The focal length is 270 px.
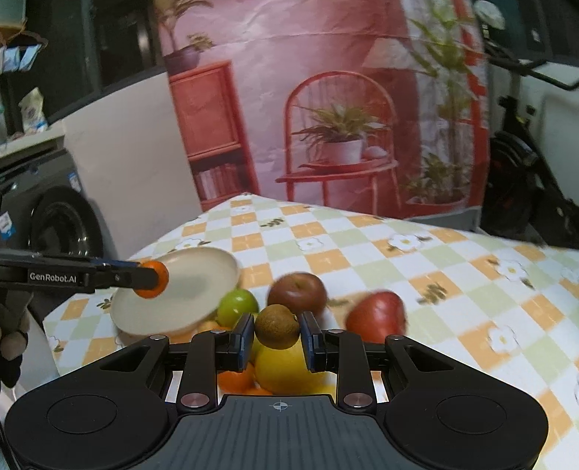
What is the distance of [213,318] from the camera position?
0.973ft

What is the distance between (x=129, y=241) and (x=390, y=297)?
1392mm

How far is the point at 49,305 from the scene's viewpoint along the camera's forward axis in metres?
0.73

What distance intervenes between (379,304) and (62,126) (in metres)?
1.51

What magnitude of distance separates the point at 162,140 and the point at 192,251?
890 millimetres

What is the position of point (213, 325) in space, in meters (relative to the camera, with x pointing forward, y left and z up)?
(0.280, 0.081, -0.097)

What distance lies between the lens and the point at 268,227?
1.742 ft

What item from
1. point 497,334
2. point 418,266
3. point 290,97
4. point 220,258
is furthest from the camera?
point 290,97

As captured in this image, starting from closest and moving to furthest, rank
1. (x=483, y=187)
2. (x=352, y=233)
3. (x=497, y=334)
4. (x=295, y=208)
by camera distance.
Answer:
1. (x=497, y=334)
2. (x=352, y=233)
3. (x=295, y=208)
4. (x=483, y=187)

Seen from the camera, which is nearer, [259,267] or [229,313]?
[229,313]

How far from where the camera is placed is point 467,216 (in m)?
1.12

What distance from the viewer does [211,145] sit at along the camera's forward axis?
852 mm

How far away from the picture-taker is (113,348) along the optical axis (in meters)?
0.28

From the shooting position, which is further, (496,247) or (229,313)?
(496,247)

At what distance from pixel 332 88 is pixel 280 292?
0.80m

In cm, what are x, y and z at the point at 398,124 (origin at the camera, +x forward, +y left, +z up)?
(90.9, -40.3, 41.1)

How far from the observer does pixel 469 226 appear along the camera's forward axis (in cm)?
115.4

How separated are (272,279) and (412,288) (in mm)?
188

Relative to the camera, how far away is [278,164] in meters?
0.92

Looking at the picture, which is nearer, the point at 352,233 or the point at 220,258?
the point at 220,258

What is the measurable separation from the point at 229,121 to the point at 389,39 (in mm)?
645

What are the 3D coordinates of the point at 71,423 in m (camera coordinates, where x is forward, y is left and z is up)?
(0.034, 0.046, -0.039)

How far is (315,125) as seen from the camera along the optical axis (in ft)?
2.89
